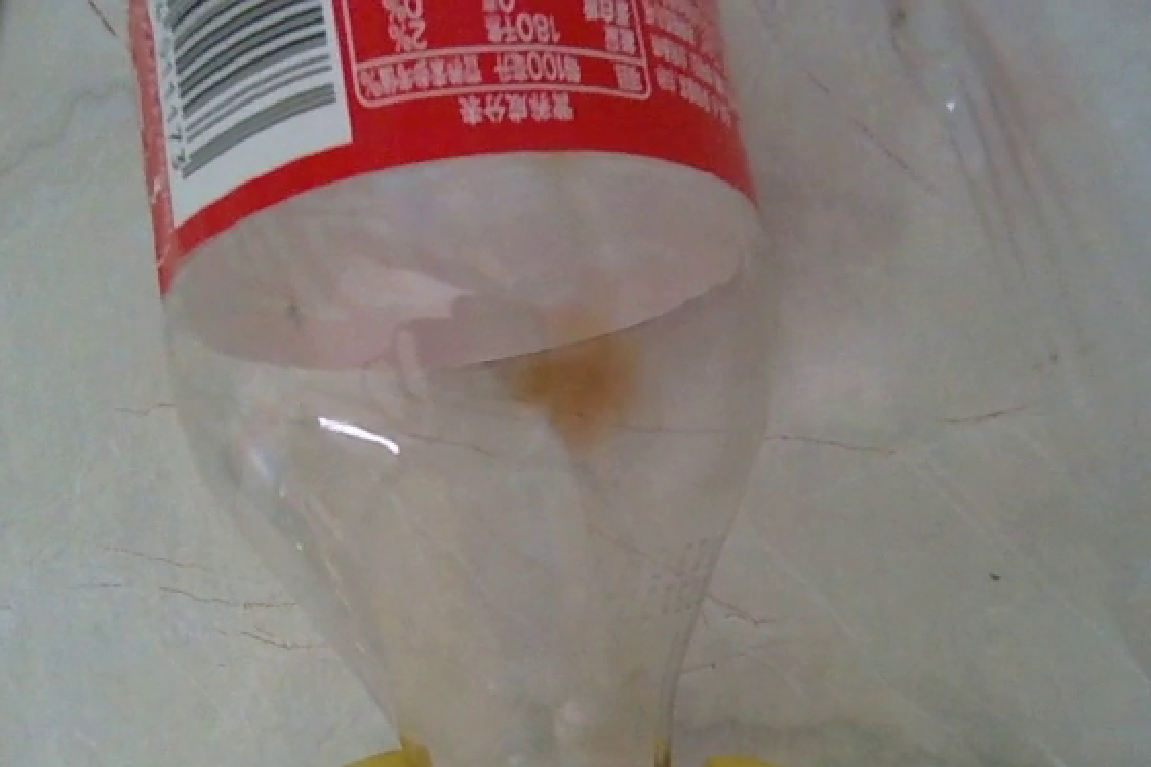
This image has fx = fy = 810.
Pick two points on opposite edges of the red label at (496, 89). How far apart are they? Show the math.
Actual span ~ 5.3 cm
Edges: (145, 146), (720, 53)
Span in pixels = sqrt((720 - 145)**2 + (146 - 53)**2) = 582 px
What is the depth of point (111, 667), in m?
0.145
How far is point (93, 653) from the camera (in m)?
0.146
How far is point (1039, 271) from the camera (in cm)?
9.8
